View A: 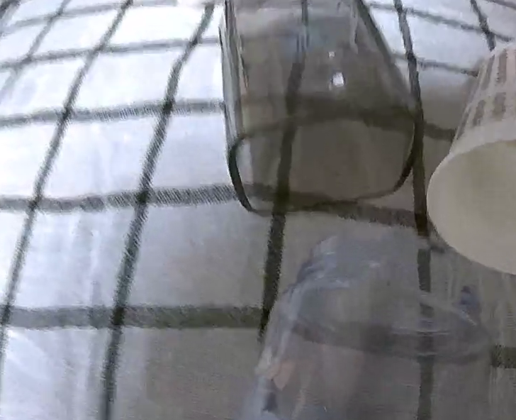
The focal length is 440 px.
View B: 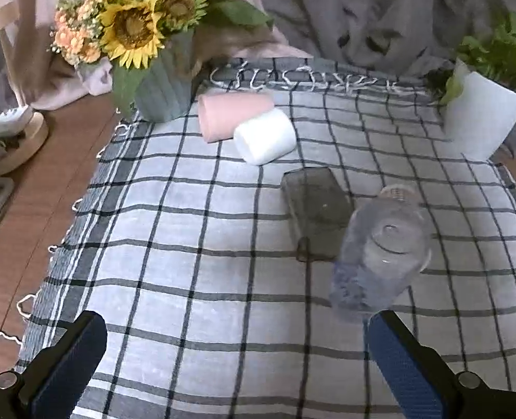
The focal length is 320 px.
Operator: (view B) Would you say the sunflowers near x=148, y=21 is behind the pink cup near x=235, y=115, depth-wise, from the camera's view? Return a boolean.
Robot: False
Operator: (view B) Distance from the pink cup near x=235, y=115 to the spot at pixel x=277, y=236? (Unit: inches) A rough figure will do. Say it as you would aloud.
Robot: Eight inches.
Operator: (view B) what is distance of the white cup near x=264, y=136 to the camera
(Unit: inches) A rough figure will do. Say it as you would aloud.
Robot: Sixteen inches.
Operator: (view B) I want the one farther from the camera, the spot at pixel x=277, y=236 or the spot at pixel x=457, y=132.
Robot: The spot at pixel x=457, y=132.
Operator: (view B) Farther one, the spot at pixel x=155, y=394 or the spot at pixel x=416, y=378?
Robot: The spot at pixel x=155, y=394.
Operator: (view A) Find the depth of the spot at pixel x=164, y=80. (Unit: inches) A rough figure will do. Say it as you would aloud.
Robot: Nine inches.
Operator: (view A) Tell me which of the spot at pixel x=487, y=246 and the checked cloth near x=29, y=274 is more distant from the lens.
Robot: The checked cloth near x=29, y=274.
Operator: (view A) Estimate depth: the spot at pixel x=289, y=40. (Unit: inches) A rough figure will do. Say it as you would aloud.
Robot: Six inches.
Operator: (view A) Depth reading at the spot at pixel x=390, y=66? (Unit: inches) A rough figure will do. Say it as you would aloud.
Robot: Six inches.
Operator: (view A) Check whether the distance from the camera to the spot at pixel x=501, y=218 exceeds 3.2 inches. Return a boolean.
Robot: True
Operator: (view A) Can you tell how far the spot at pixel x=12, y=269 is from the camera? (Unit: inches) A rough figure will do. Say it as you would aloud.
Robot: Seven inches.
